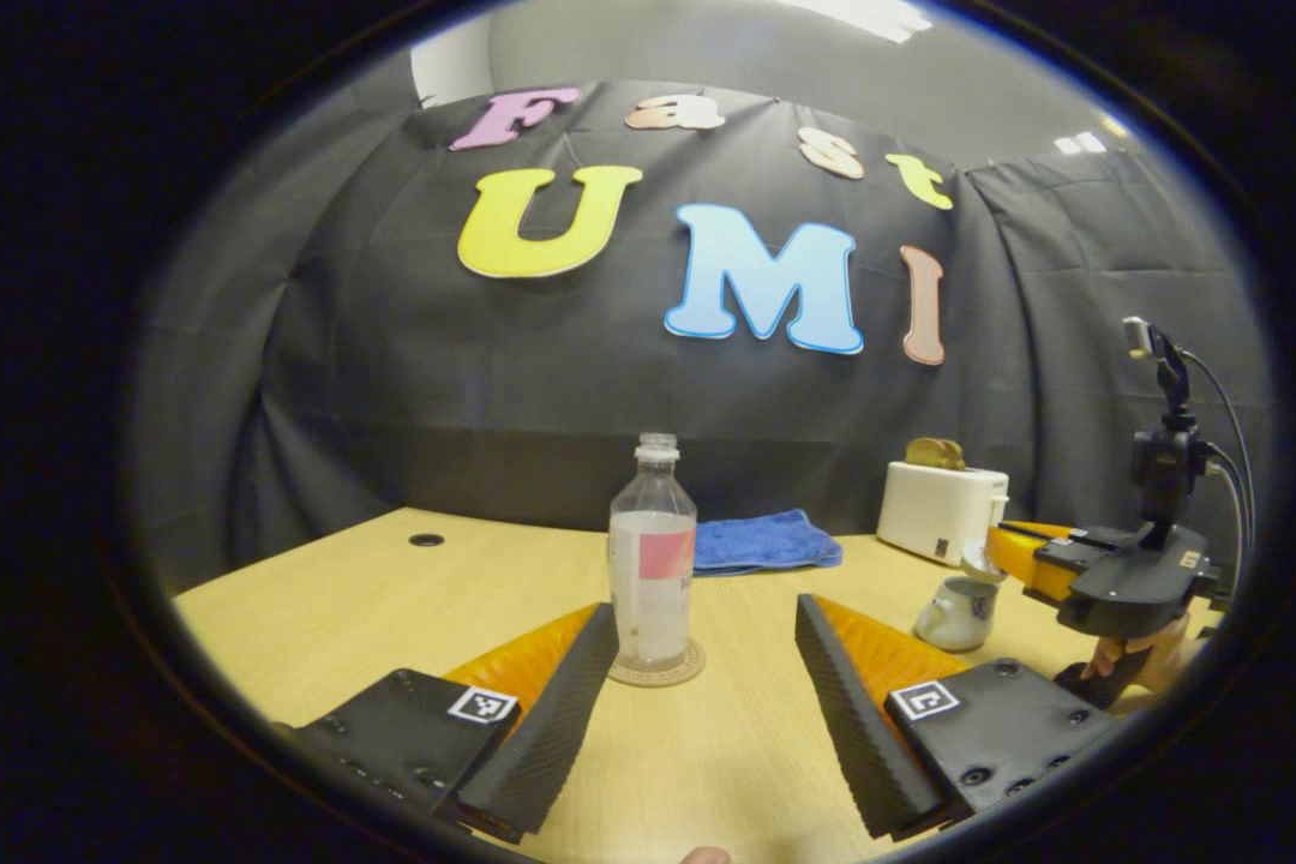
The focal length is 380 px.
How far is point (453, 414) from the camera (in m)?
0.57
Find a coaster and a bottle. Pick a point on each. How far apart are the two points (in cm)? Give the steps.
Coaster: at (645, 679), depth ≈ 23.3 cm
Bottle: at (651, 508), depth ≈ 23.9 cm
Offset across the image ≈ 15.5 cm
Depth offset = 23.9 - 23.3 = 0.6 cm
Total distance = √(offset across the image² + depth offset²) = √(15.5² + 0.6²) = 15.5 cm
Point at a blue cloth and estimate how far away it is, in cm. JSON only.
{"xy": [778, 541], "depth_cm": 56.5}
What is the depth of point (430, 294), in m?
0.54
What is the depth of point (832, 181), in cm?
66.7
